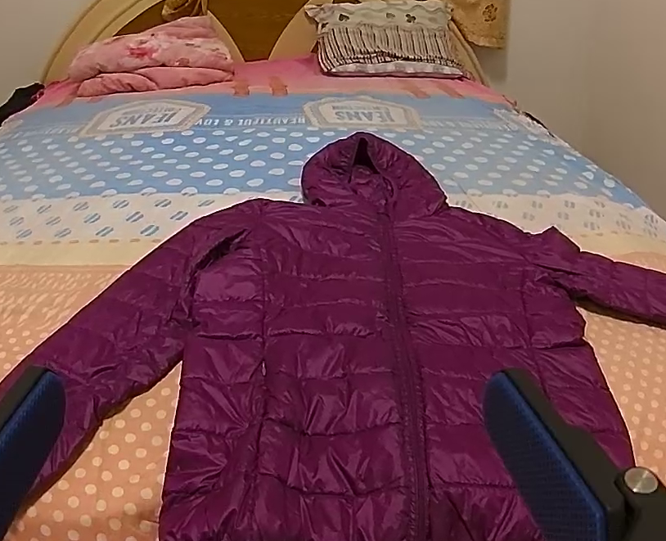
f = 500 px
Q1. From this vantage point, how far off is the pillow at 386,38? No need to be exact. Answer in a sentence.
A1. From where the picture was taken, the pillow at 386,38 is about 176 centimeters away.

Q2. Distance of the pillow at 386,38 relative to the folded pink blanket at 145,62? No need to be exact. Answer in a sentence.
A2. Measured point to point, the folded pink blanket at 145,62 and the pillow at 386,38 are 90 centimeters apart.

Q3. Which is more close to camera, the purple hooded puffer jacket at 348,357 or the folded pink blanket at 145,62? Answer in a sentence.
A3. Looking at the purple hooded puffer jacket at 348,357 and the folded pink blanket at 145,62, the camera sits closer to the purple hooded puffer jacket.

Q4. Distance from camera: which is greater, the spot at 340,190 or the spot at 573,362? Answer in a sentence.
A4. Between the spot at 340,190 and the spot at 573,362, the more distant from the lens is the spot at 340,190.

